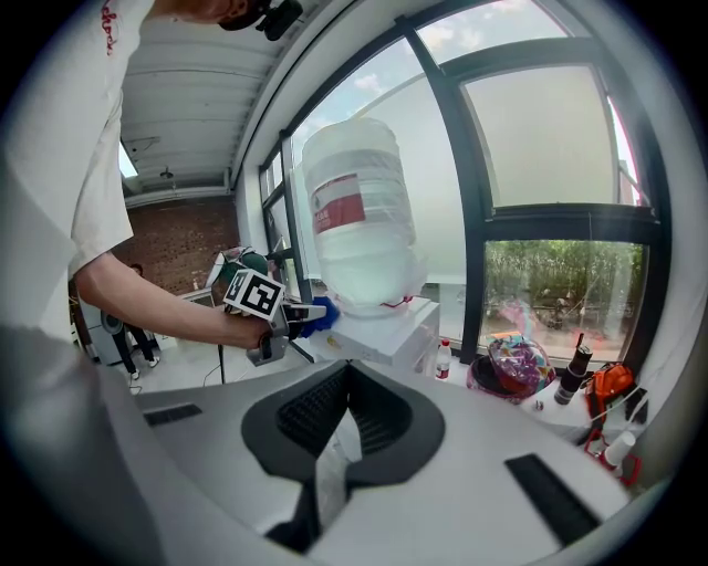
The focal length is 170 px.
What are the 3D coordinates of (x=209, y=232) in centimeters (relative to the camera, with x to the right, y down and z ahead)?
(-272.8, -92.8, 257.2)

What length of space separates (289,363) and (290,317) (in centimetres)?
163.1

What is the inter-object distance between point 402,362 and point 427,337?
0.13 meters

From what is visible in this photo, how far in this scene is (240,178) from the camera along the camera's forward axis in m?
2.25

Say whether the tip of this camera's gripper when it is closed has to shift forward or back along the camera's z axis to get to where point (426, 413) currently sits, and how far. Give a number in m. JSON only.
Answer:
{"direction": "back", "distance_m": 0.056}

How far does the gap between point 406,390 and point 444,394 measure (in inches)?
0.69

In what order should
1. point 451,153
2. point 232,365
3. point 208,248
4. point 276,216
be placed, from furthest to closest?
point 208,248 → point 276,216 → point 232,365 → point 451,153

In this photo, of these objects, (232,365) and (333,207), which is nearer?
(333,207)

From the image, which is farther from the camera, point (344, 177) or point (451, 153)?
point (451, 153)

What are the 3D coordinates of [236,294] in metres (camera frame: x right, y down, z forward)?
(-0.179, 0.021, 0.229)

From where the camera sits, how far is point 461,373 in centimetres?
67.5

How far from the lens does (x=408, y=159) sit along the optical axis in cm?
78.2

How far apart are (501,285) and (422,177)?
2.213 feet

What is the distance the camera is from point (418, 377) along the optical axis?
8.0 centimetres

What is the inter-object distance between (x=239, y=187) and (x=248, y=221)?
844mm

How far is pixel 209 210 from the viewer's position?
99.16 inches

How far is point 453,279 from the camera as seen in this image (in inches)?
30.72

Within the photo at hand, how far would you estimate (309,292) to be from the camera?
6.314ft

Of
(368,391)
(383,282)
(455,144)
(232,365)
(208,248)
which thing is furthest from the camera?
(208,248)

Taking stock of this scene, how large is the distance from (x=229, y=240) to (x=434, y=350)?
3723 mm

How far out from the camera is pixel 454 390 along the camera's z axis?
0.06 meters

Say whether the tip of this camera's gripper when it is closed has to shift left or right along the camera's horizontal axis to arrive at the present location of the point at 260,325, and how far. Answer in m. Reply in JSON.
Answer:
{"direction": "left", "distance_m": 0.148}

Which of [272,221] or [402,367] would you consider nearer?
[402,367]

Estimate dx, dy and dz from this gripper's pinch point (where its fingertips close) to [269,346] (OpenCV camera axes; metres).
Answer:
(-0.139, 0.063, 0.161)

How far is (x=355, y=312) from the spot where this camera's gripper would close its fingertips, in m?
0.31

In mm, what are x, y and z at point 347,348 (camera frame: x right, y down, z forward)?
(-8, 147, 345)

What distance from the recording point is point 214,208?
2.57 metres
